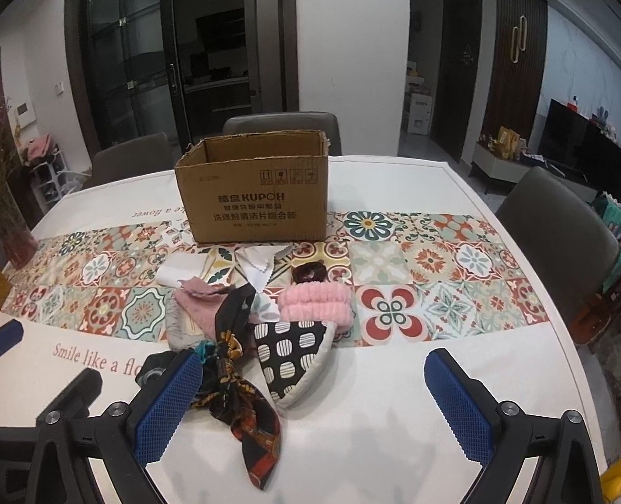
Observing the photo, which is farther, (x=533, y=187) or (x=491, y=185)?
(x=491, y=185)

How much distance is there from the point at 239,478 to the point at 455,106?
3446mm

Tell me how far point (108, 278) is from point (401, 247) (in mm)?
531

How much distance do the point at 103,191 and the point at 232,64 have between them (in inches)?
125.93

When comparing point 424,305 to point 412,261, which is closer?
point 424,305

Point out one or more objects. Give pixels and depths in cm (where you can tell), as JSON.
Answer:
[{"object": "black-and-white dotted pouch", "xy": [292, 360], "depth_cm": 24.2}, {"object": "open cardboard box", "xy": [261, 189], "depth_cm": 38.1}, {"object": "dark scrunchie", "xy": [307, 273], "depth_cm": 39.3}, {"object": "patterned runner", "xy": [441, 286], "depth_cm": 37.2}, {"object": "dark patterned scarf", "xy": [248, 413], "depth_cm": 23.2}, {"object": "pink fluffy band", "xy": [316, 305]}]

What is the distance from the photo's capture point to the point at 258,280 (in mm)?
382

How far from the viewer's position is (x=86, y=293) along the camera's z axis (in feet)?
1.219

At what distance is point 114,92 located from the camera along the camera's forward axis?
1.238 m

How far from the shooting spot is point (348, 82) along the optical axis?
1.252 m

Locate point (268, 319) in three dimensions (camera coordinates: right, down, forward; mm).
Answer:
(-54, 86, 339)

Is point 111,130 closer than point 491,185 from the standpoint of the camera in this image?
Yes

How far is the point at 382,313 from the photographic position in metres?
0.342

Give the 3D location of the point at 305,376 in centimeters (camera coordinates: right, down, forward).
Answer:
(-0.4, 11.3, 22.8)

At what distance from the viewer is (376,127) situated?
56.15 inches

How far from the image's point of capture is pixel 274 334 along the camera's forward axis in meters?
0.265

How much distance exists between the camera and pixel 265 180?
0.370 meters

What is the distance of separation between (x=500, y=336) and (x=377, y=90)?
141.1 cm
